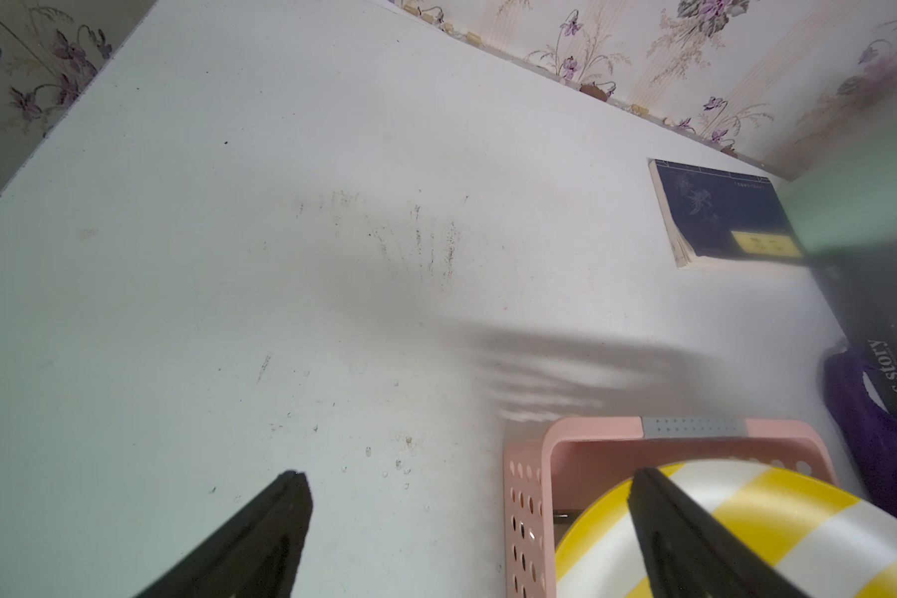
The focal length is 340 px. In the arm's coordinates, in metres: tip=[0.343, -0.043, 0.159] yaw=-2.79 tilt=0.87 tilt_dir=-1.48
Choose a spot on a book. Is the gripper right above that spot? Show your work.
Book: pixel (725, 219)
Spot straight below the gripper: (407, 453)
Error right in the picture ≈ 0.349 m
Error up in the picture ≈ 0.227 m
Picture right, in the arm's axes = (cos(yaw), sin(yaw)) = (cos(-2.79), sin(-2.79)) = (-0.939, -0.344)
Picture up, in the arm's axes = (-sin(yaw), cos(yaw)) = (0.344, -0.939)
Move = error right × picture right + error up × picture up = 0.349 × (-0.939, -0.344) + 0.227 × (0.344, -0.939) = (-0.250, -0.333) m
New position = tip + move = (0.343, -0.043) + (-0.250, -0.333) = (0.093, -0.376) m
Distance to move = √((-0.250)² + (-0.333)²) = 0.416 m
Lined up (within 0.02 m)? 0.416 ≥ 0.02, so no
